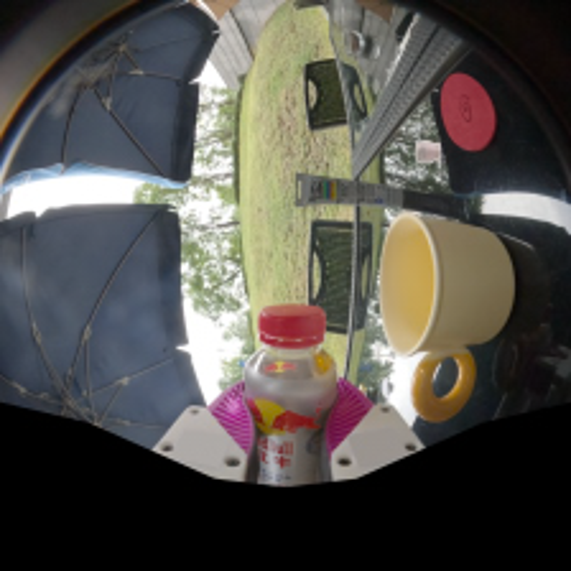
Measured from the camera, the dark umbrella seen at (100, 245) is 1.096 m away.
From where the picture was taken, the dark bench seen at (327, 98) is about 0.673 m away.
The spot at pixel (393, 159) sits 0.291 m from the camera.
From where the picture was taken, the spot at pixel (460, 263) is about 0.085 m away.
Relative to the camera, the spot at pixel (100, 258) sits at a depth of 1.109 m.
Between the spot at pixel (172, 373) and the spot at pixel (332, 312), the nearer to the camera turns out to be the spot at pixel (332, 312).
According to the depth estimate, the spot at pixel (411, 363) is 0.250 m from the camera.
